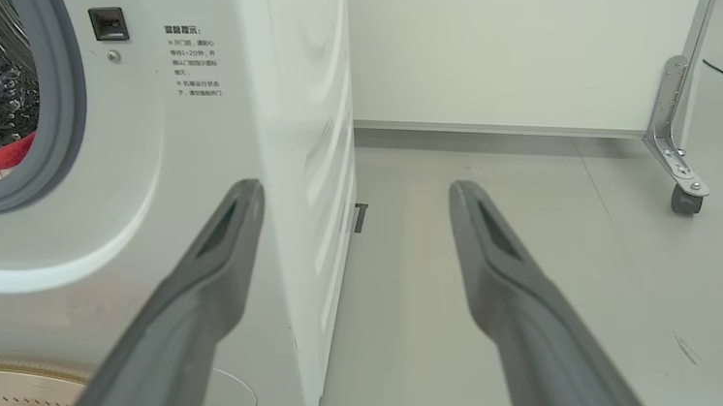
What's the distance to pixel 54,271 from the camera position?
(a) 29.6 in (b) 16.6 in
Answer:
b
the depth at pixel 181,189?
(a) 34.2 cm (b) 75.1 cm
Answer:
a
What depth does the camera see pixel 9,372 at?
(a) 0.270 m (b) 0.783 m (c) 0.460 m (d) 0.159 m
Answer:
c
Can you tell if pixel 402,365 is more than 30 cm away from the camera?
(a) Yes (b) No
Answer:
a
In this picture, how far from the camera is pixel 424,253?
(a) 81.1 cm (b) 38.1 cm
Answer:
a
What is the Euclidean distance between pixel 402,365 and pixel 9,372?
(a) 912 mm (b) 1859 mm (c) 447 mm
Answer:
c
